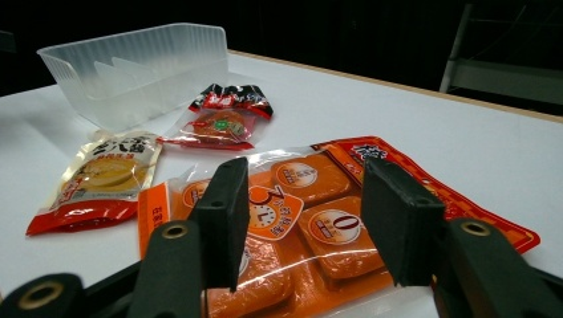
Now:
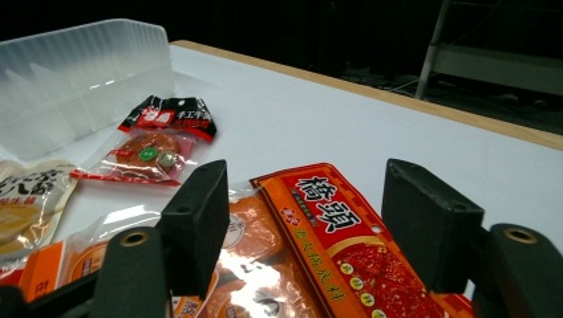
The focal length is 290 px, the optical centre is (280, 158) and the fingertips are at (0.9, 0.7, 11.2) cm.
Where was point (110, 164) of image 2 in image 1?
[188, 134]
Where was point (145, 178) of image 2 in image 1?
[220, 142]
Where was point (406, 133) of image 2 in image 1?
[443, 115]
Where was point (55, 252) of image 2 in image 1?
[160, 190]
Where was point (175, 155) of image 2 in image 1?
[243, 127]
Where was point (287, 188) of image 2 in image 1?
[345, 151]
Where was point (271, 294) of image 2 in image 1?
[350, 213]
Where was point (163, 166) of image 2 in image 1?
[235, 134]
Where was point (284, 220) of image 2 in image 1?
[349, 170]
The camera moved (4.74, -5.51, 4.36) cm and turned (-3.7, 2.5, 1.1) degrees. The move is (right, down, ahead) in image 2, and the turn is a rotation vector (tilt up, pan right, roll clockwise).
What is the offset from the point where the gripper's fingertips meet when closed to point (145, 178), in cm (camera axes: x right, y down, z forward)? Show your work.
Same point in image 1: (220, 142)
Lens distortion: small
With the camera's turn undone = (220, 142) rotated by (3.7, -2.5, -1.1) degrees = (206, 124)
Shift in x = 206 − 145 = 61 px
Pixels from centre = 206 − 280 = -74 px
Depth = (focal length × move right − pixels from centre × move ahead) / shift = (290 × 4.74 − (-74) × 4.36) / 61 = (1374.6 − (-322.64)) / 61 = 1697.24 / 61 = 27.8 cm
Right of the camera = (x − centre x) × depth / focal length = (145 − 280) × 27.8 / 290 = -12.9 cm
Down from the camera = (y − centre y) × depth / focal length = (178 − 158) × 27.8 / 290 = 1.9 cm
From the fingertips = (right, down, depth) − fingertips = (-12.9, 1.9, 27.8) − (0.9, 0.7, 11.2) = (-13.8, 1.2, 16.6) cm
Between the fingers? no
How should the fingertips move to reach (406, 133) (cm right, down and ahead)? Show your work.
Same point in image 1: (443, 115)
Lens distortion: small
With the camera's turn undone = (443, 115) rotated by (3.7, -2.5, -1.1) degrees = (428, 94)
Shift in y = 94 − 133 = -39 px
Pixels from centre = 94 − 158 = -64 px
Depth = (focal length × move down − pixels from centre × move ahead) / shift = (290 × (-5.51) − (-64) × 4.36) / (-39) = (-1597.9 − (-279.04)) / (-39) = -1318.86 / (-39) = 33.8 cm
Right of the camera = (x − centre x) × depth / focal length = (406 − 280) × 33.8 / 290 = 14.7 cm
Down from the camera = (y − centre y) × depth / focal length = (133 − 158) × 33.8 / 290 = -2.9 cm
From the fingertips = (right, down, depth) − fingertips = (14.7, -2.9, 33.8) − (0.9, 0.7, 11.2) = (13.8, -3.6, 22.6) cm
Between the fingers? no
